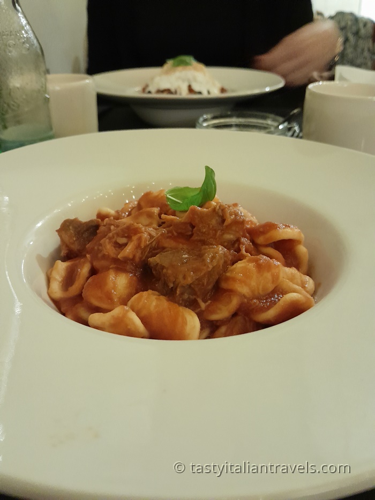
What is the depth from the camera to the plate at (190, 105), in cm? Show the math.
Edges: (94, 84), (284, 84)
Actual size parallel to the image plane: about 27.8 cm
Size in the image = 284 - 94 = 190 px
Focal length: about 380 px
Distance from the camera = focal length * actual size / size in the image = 380 * 27.8 / 190 = 55.6 cm
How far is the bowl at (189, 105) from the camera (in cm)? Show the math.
Edges: (95, 90), (283, 86)
Actual size parallel to the image plane: about 27.4 cm
Size in the image = sqrt((283 - 95)^2 + (90 - 86)^2) = 188 px
Distance from the camera = focal length * actual size / size in the image = 380 * 27.4 / 188 = 55.4 cm
